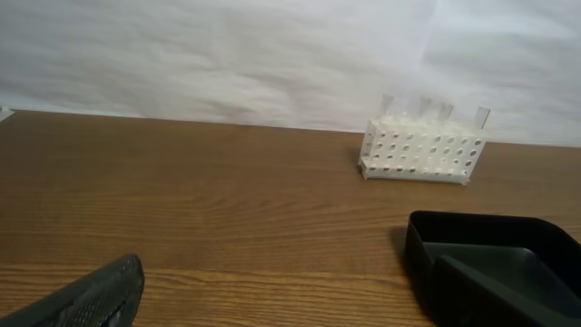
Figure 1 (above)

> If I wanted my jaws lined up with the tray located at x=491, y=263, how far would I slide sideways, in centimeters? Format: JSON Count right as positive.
{"right_cm": 23.5}
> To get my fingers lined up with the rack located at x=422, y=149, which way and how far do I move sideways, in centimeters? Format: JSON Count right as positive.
{"right_cm": 20.1}
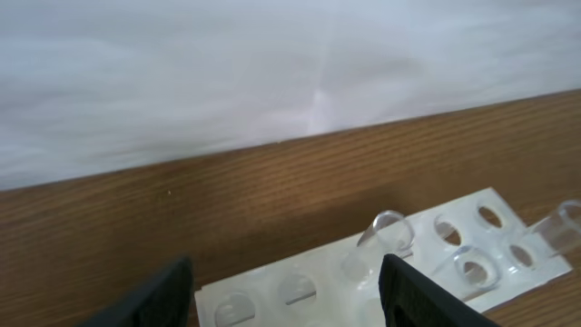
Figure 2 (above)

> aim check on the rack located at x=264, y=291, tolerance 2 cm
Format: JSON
{"value": false}
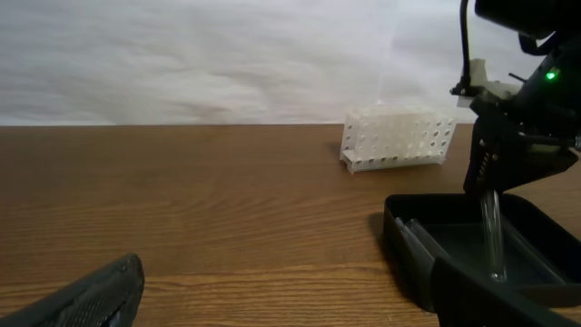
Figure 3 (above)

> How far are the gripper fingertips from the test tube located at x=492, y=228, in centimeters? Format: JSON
{"value_cm": 28.6}
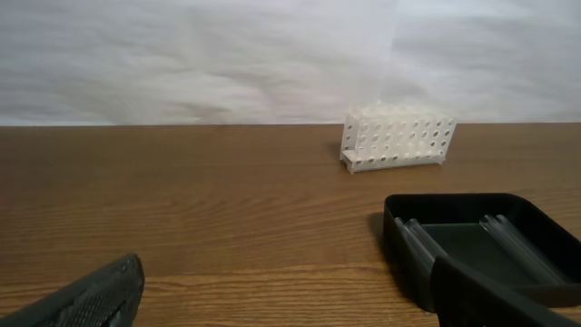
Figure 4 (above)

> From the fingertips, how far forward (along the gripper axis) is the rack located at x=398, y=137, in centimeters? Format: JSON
{"value_cm": 36.3}
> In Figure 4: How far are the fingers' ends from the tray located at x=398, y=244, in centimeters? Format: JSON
{"value_cm": 24.8}
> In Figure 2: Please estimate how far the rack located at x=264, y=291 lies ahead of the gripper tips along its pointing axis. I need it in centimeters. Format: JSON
{"value_cm": 2.2}
